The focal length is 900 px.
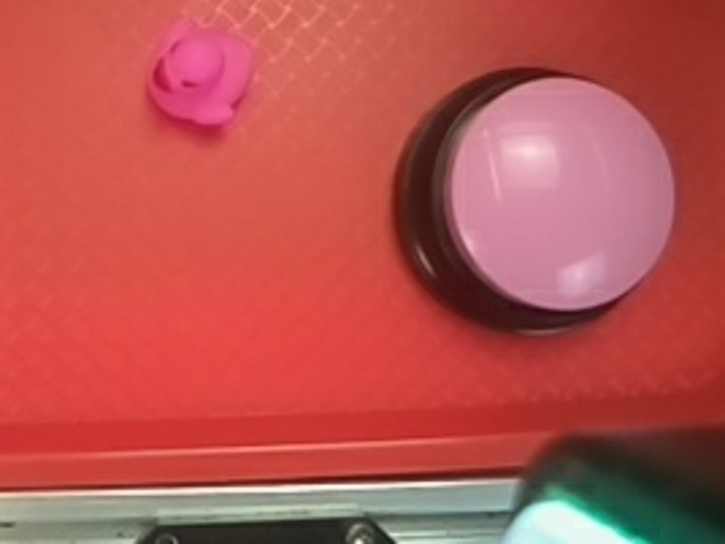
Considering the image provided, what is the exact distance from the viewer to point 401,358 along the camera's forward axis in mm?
303

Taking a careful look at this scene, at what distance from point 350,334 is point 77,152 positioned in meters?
0.108

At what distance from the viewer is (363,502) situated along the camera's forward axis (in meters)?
0.290

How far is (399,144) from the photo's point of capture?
1.005 ft

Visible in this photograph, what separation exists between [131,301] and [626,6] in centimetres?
19.9

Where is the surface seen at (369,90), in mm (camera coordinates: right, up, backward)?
(3, 61, -305)

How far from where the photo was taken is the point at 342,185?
0.989 feet

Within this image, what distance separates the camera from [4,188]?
27.8cm

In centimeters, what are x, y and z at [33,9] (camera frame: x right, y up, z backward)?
(-10.8, 8.8, -28.4)

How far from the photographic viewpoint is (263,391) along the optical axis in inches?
11.54

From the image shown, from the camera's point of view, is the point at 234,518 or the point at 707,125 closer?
the point at 234,518

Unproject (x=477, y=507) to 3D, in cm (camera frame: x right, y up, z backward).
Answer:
(3.7, -7.6, -29.8)

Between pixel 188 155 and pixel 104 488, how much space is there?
112mm

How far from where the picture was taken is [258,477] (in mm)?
283

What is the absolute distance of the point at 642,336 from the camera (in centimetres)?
32.1

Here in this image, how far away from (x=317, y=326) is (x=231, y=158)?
6.2 centimetres

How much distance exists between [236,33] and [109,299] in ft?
0.324

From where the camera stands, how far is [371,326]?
30.1cm
